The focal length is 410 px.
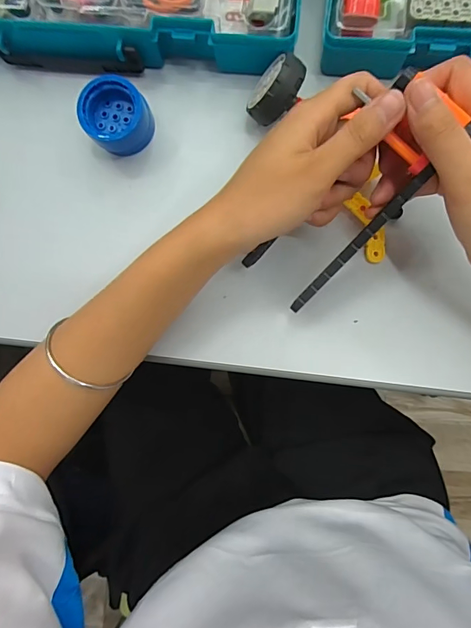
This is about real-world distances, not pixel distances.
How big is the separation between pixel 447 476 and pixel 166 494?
0.72 m

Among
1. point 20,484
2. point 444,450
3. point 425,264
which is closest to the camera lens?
point 20,484

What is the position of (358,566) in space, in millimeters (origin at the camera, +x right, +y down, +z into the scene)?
(90, 185, 296)

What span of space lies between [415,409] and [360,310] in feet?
2.29

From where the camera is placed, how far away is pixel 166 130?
33.6 centimetres

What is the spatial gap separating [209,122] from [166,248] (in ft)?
0.48

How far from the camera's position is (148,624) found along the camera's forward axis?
0.837 feet

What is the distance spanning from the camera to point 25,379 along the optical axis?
0.896ft

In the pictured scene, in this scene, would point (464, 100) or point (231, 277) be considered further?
point (231, 277)

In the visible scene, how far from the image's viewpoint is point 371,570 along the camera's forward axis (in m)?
0.29

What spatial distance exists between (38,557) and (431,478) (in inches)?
16.83

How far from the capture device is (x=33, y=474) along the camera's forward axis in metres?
0.28

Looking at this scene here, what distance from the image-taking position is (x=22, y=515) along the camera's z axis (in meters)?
0.26

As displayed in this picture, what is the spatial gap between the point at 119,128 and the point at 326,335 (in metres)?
0.23

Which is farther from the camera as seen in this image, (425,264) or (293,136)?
(425,264)

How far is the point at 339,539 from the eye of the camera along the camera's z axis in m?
0.33

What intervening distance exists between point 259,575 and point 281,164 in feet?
0.94

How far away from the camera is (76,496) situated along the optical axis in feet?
2.14

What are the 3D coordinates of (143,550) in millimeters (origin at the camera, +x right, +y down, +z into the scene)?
(-104, 268, 459)

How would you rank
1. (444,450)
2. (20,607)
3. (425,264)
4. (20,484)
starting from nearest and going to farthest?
(20,607) → (20,484) → (425,264) → (444,450)

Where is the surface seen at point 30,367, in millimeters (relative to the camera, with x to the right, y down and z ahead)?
(-139, 37, 275)

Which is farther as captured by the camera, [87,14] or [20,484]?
[87,14]

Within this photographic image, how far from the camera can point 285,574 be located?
0.30 meters
